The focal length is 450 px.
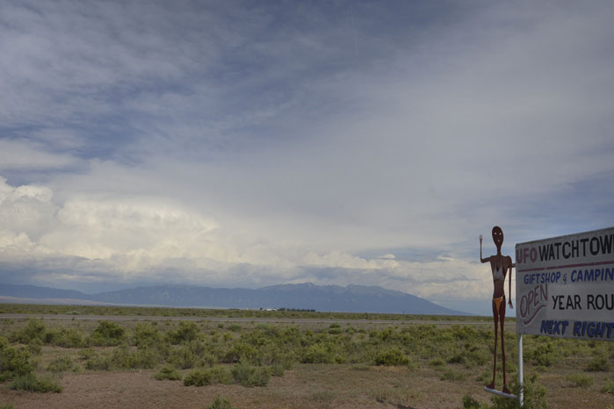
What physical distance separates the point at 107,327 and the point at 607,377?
108ft

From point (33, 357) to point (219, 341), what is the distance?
12.5 m

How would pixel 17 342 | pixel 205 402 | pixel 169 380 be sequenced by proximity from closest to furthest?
pixel 205 402 → pixel 169 380 → pixel 17 342

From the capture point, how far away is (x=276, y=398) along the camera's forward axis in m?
14.3

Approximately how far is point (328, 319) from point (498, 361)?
55411 mm

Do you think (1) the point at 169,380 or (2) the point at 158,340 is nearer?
(1) the point at 169,380

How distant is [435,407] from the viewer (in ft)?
43.6

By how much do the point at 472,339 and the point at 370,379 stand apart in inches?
815

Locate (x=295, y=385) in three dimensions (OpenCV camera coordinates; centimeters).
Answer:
(-43, 694, 1664)

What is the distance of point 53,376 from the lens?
1713 cm

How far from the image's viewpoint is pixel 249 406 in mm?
13022

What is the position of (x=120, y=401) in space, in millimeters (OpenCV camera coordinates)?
(-5726, 6114, 13566)

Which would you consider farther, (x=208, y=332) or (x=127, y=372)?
(x=208, y=332)

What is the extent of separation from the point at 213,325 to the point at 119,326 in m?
16.5

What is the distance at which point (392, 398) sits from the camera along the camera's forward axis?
14.5 metres

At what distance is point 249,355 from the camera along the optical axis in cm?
2244

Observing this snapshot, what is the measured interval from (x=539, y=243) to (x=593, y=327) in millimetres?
2305

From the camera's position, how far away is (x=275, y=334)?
118 feet

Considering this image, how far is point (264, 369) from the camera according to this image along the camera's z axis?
57.5 feet

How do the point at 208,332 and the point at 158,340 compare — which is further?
the point at 208,332

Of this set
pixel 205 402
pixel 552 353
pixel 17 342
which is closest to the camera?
pixel 205 402

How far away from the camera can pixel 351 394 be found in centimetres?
1492

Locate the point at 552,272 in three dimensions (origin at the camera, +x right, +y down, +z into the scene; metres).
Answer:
(5.51, 1.55, 9.86)
